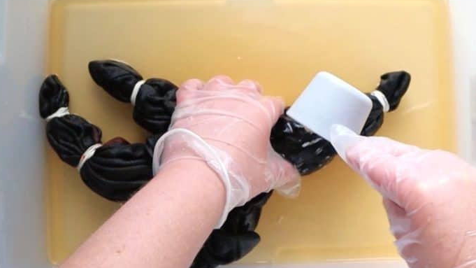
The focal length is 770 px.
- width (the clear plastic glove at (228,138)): 5.2 in
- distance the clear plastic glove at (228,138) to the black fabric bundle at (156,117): 4.4 in
